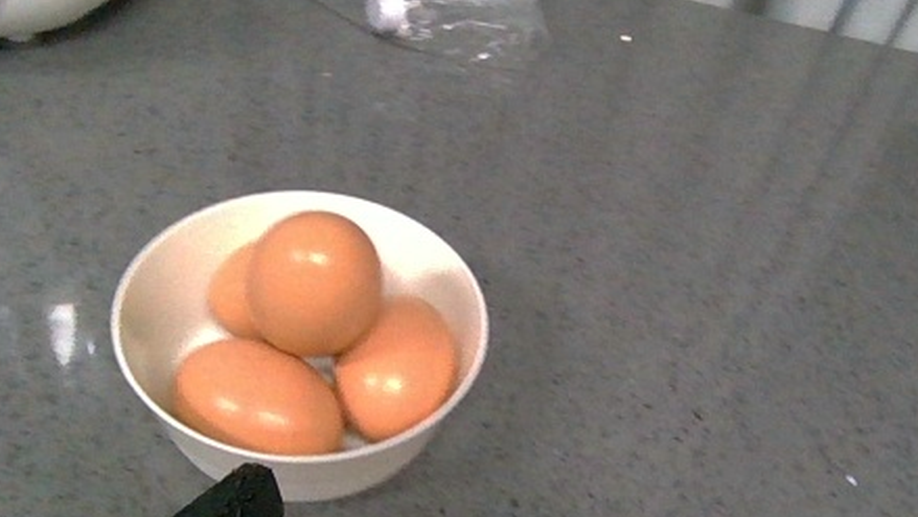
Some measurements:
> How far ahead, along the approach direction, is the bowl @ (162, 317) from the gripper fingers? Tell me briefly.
The bowl: 16.5 cm.
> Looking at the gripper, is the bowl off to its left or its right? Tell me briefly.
Confirmed: left.
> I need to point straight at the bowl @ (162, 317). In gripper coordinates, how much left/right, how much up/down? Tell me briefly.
It's 13.5 cm left and 7.4 cm down.
